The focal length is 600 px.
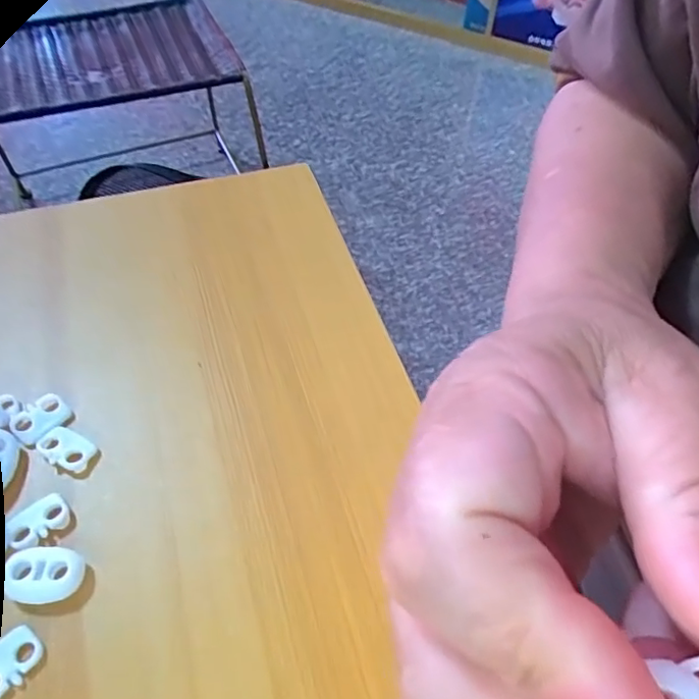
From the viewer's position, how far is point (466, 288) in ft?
3.256

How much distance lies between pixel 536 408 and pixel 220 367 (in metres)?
0.142

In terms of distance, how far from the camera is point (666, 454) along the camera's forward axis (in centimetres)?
10.0

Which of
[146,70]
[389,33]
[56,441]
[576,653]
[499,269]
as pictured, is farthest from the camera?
[389,33]

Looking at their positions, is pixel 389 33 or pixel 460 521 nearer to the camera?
pixel 460 521

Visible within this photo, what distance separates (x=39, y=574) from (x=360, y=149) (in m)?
1.184

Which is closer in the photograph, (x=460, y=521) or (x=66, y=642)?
(x=460, y=521)

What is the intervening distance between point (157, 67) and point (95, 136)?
594 mm

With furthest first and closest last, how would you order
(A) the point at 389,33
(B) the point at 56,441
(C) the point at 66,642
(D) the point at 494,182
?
1. (A) the point at 389,33
2. (D) the point at 494,182
3. (B) the point at 56,441
4. (C) the point at 66,642

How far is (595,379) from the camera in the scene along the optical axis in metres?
0.117

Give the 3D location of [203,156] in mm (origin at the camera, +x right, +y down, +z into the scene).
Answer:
(-303, -400, 1236)

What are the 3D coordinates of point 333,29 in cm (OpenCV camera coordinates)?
(-4.3, -88.0, 163.8)

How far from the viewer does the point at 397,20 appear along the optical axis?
1663mm

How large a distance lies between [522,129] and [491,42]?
14.50 inches

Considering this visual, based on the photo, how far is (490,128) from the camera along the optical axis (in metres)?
1.287

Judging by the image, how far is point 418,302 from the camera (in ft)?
3.191

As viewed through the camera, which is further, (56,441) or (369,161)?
(369,161)

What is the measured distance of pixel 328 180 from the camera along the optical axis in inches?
46.97

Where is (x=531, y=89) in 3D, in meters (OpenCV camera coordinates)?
(0.423, -0.606, 1.388)

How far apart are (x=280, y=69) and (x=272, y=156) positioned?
41.8cm

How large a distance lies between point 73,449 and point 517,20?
1.552 metres

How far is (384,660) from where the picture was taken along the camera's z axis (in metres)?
0.169

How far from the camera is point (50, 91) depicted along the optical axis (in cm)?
76.6
